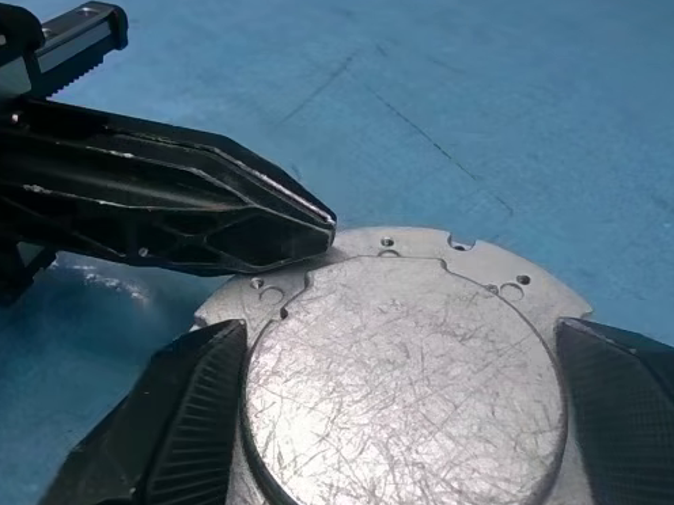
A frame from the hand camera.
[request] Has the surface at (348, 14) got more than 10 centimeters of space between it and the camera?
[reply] yes
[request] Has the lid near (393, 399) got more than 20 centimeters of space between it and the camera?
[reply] no
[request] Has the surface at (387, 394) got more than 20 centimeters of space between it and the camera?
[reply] no
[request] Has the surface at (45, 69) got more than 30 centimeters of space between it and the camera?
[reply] no
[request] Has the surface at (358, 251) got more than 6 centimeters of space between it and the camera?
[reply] yes
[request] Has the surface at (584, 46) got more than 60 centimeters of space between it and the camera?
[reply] no
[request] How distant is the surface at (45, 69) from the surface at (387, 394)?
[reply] 10.6 centimeters
